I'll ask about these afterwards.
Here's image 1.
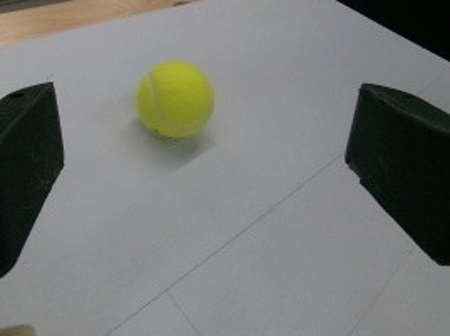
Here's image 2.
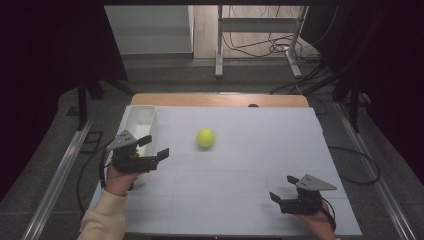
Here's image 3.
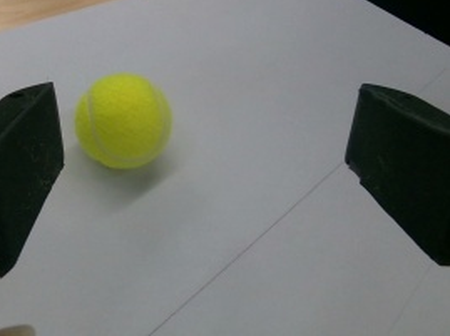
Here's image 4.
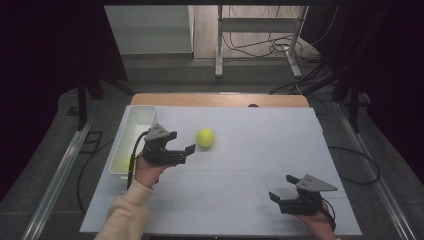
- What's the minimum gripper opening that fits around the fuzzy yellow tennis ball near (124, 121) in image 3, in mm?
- 63 mm
